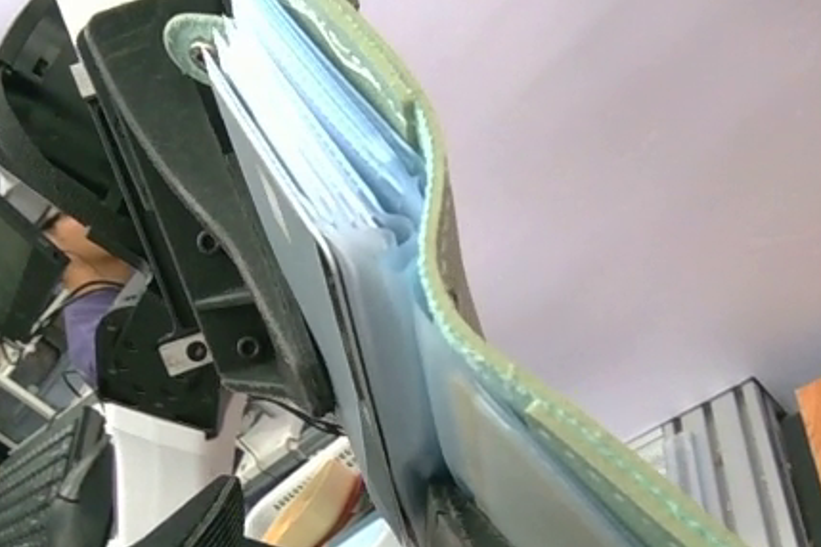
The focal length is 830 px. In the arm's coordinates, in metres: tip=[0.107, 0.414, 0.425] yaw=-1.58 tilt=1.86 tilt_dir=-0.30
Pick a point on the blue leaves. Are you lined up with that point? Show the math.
Blue leaves: pixel (330, 108)
Going straight down, the gripper lands: below the image
Offset right in the image ≈ 0.047 m
Offset up in the image ≈ -0.004 m
Image right, in the arm's axes = (cos(yaw), sin(yaw)) = (cos(-1.58), sin(-1.58)) = (-0.009, -1.000)
Image up, in the arm's axes = (-sin(yaw), cos(yaw)) = (1.000, -0.009)
Move = offset right × image right + offset up × image up = 0.047 × (-0.009, -1.000) + (-0.004) × (1.000, -0.009) = (-0.004, -0.047) m
New position = tip + move = (0.107, 0.414) + (-0.004, -0.047) = (0.103, 0.367) m
Distance to move = √((-0.004)² + (-0.047)²) = 0.047 m
Lined up (within 0.02 m)? 0.047 ≥ 0.02, so no
